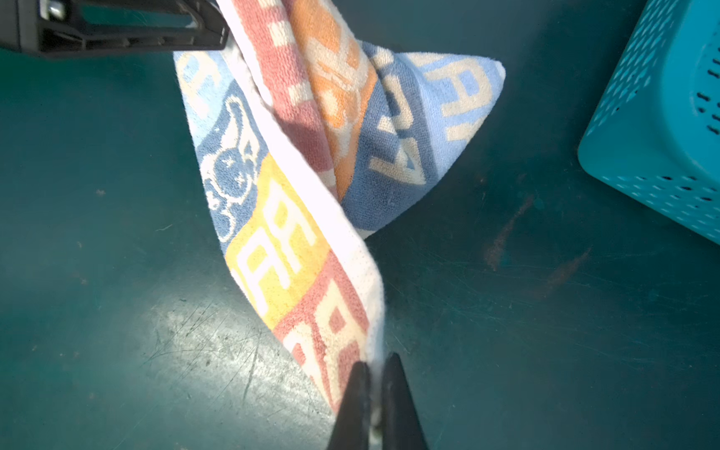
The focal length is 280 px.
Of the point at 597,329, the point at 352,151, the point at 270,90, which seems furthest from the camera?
the point at 597,329

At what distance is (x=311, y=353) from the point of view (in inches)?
5.15

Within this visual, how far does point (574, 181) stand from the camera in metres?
0.204

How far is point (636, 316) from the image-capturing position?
199 millimetres

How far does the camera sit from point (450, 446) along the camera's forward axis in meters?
0.200

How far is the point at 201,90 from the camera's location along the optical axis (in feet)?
0.584

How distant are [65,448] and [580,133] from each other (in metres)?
0.432

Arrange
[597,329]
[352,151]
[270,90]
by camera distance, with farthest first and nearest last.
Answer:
[597,329]
[352,151]
[270,90]

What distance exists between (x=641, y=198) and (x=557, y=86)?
0.304 ft

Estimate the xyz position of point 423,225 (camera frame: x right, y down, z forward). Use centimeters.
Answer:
(4.7, 0.0, 20.6)

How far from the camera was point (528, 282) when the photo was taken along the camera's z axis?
0.664 feet

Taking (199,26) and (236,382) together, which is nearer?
(199,26)

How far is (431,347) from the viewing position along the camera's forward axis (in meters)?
0.202

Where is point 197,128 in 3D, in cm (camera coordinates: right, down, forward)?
(-10.7, -6.0, 18.4)

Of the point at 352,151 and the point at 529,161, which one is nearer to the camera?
the point at 352,151

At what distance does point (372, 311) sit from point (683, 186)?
169 mm

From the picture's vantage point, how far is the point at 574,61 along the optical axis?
207 millimetres

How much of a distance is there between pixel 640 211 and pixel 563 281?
0.074 metres

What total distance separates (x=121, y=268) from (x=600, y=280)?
0.350m

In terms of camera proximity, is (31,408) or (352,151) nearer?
(352,151)

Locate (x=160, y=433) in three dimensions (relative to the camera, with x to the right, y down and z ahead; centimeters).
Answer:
(-14.4, 14.0, 20.6)

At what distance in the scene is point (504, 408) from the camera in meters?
0.199

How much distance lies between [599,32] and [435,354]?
0.257 m
